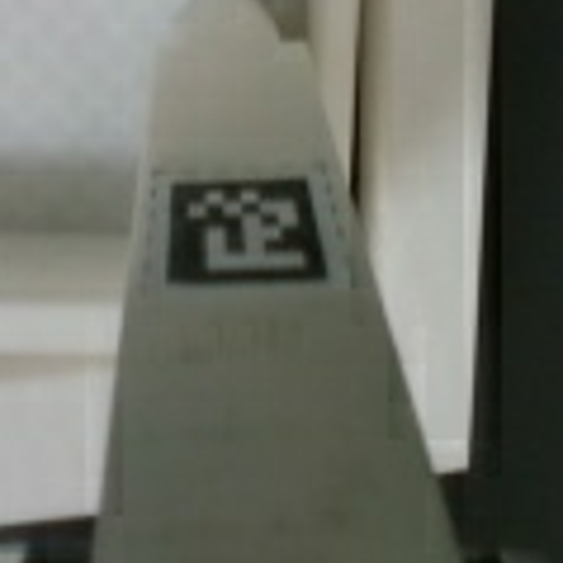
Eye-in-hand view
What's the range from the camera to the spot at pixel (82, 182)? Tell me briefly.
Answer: Maybe 18.0 cm.
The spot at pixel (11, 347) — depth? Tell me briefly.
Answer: It's about 16.0 cm away.
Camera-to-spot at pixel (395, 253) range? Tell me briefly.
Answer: Looks like 16.6 cm.
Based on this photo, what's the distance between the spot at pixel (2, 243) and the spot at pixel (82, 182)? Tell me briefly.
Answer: About 2.1 cm.
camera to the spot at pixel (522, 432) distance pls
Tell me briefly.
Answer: Close to 21.2 cm.
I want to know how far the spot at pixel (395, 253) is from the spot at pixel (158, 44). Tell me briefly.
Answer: ~6.2 cm
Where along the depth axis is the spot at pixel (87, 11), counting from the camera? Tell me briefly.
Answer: Around 17.2 cm.
